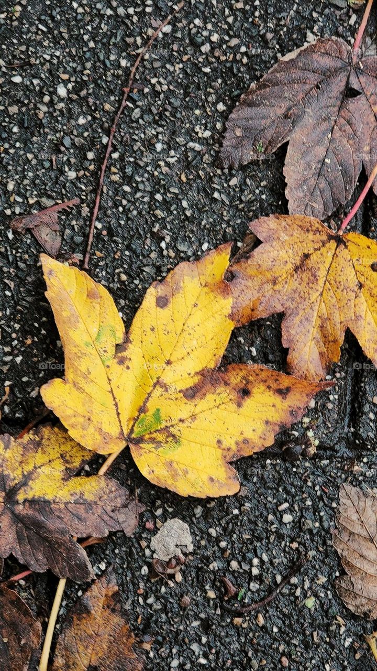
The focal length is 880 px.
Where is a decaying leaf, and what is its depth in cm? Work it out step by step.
Pixel: (166, 378)
Endpoints: (47, 293), (262, 448)
Apparent span = √((262 - 47)² + (448 - 293)²) = 265 px
Real span ≈ 10.8 cm
Depth = focal length × real span / apparent span = 880 × 10.8 / 265 = 35.9 cm
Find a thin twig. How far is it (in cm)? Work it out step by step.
Pixel: (270, 595)
Endpoints: (235, 614), (306, 561)
Apparent span = √((306 - 235)² + (614 - 561)²) = 89 px
Real span ≈ 3.8 cm
Depth = focal length × real span / apparent span = 880 × 3.8 / 89 = 37.6 cm
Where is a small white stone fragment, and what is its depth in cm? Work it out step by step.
Pixel: (172, 540)
Endpoints: (154, 556), (188, 525)
Apparent span = √((188 - 154)² + (556 - 525)²) = 46 px
Real span ≈ 2.0 cm
Depth = focal length × real span / apparent span = 880 × 2.0 / 46 = 38.3 cm
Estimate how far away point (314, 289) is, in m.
0.38
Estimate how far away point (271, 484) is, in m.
0.39
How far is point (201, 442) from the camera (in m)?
0.36
